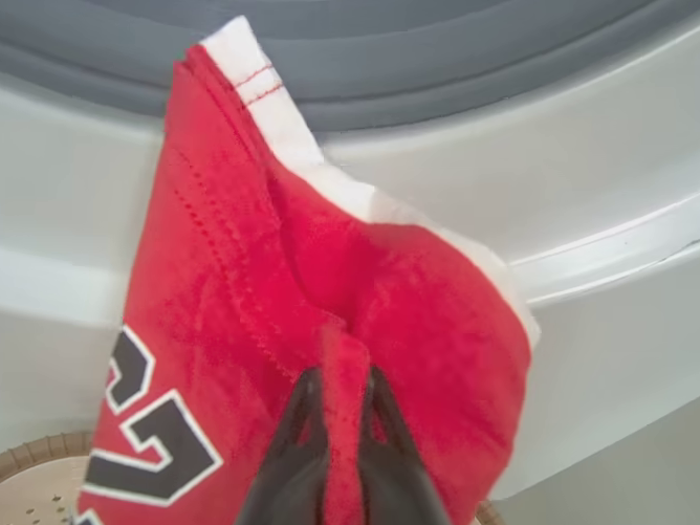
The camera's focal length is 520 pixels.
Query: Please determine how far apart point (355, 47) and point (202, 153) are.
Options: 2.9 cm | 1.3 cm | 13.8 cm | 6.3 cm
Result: 6.3 cm
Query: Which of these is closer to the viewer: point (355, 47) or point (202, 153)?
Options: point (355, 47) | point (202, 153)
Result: point (202, 153)
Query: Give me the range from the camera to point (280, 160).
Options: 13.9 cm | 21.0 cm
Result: 13.9 cm
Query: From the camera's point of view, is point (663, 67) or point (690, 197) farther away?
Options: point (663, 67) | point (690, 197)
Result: point (690, 197)
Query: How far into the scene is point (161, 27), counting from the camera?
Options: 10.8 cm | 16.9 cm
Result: 16.9 cm
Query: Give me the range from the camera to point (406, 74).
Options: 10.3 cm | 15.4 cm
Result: 15.4 cm
